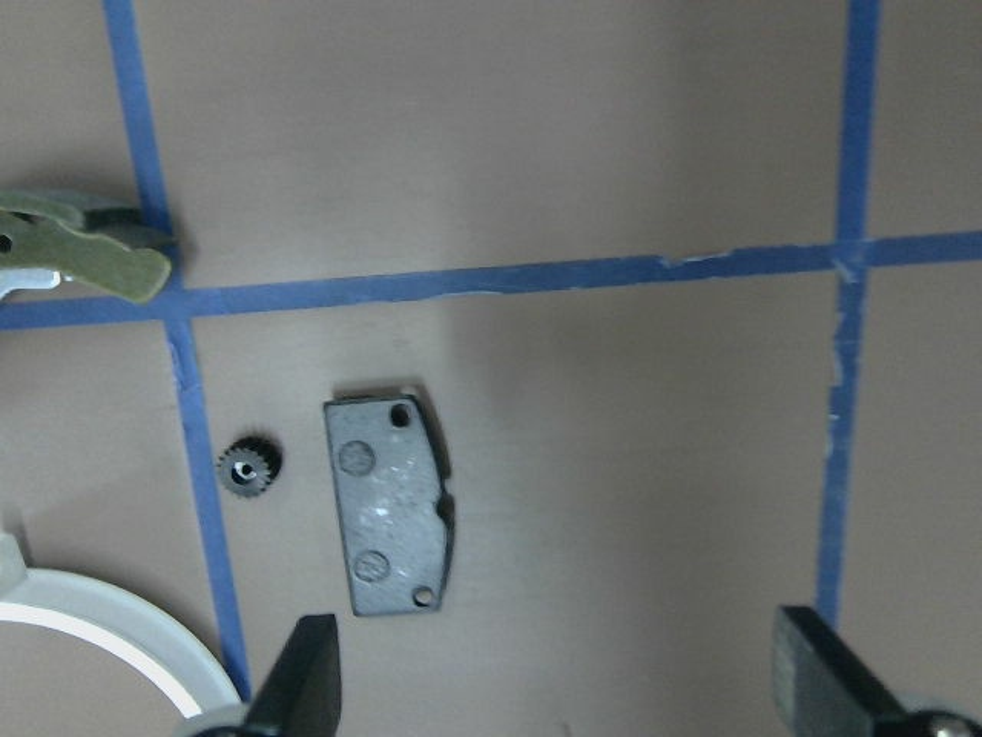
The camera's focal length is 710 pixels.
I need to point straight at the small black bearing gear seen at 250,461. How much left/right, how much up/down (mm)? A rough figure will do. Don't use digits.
left: one hundred four millimetres, up: twelve millimetres
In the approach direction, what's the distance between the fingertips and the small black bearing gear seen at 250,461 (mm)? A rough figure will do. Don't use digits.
one hundred four millimetres
